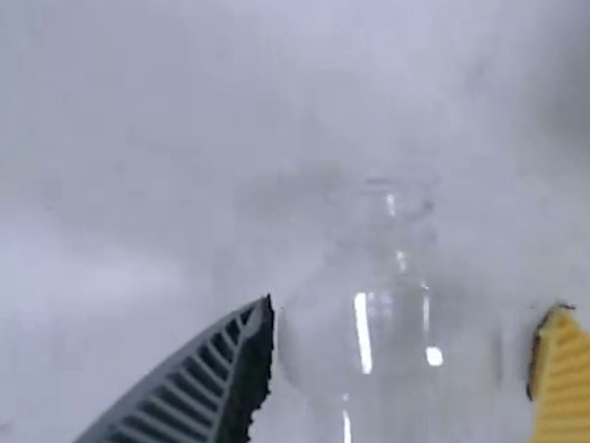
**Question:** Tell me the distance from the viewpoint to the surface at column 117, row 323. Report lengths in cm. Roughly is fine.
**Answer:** Around 14 cm.

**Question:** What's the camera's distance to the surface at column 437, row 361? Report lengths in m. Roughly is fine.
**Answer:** The camera is 0.14 m from the surface at column 437, row 361.

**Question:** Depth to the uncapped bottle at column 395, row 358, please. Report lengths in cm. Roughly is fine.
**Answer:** 13 cm from the camera.

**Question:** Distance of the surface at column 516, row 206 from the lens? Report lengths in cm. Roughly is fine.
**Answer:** The depth is 13 cm.

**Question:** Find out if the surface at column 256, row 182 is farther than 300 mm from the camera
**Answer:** no

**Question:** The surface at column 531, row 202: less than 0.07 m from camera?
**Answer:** no

